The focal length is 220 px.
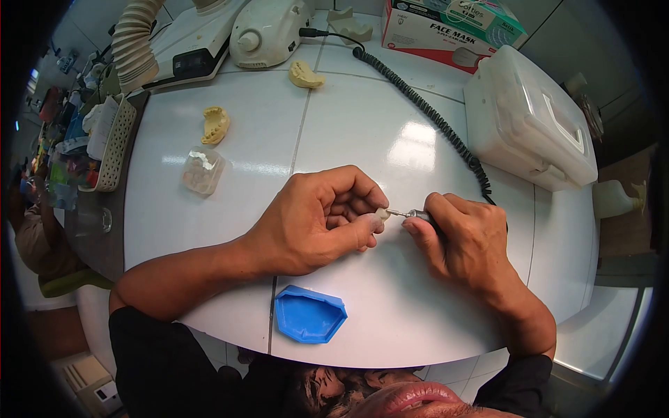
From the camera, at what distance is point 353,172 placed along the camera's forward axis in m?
0.187

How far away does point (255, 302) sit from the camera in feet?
0.748

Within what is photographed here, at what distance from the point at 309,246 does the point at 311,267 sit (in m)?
0.021

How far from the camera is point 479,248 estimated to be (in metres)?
0.166

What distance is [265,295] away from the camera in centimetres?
23.0

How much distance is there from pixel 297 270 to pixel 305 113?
19.4 centimetres

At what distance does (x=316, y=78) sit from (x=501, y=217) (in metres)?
0.279

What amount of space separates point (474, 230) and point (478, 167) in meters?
0.132

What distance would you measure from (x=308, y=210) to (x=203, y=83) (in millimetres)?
292

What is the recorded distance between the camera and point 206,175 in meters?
0.238

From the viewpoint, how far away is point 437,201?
19.7cm

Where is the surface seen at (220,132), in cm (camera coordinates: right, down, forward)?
(-14.9, -9.0, 23.5)

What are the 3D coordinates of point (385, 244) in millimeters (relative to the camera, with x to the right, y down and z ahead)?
(55, 48, 236)

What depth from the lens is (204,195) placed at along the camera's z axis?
235 millimetres

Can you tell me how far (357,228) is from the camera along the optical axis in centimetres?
18.2

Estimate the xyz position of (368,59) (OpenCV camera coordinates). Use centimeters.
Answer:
(4.7, -21.5, 26.7)

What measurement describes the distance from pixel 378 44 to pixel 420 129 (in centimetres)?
17.3

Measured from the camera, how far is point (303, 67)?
260mm
